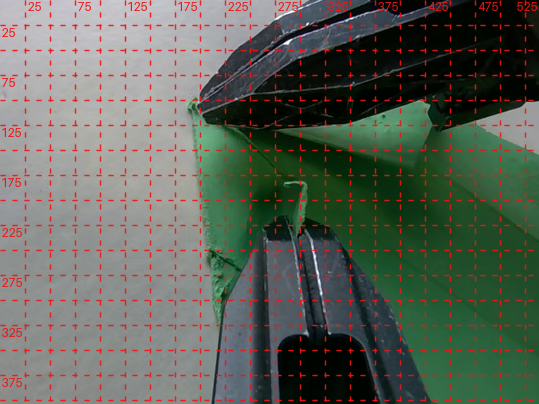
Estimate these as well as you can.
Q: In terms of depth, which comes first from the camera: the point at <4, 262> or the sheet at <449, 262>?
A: point at <4, 262>
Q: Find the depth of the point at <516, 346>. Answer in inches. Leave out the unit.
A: 4.0
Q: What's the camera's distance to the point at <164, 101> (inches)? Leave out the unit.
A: 4.5
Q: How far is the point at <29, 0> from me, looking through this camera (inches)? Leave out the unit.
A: 4.9
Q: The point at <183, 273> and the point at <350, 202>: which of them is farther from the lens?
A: point at <350, 202>
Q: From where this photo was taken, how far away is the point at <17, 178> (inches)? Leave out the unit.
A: 3.5
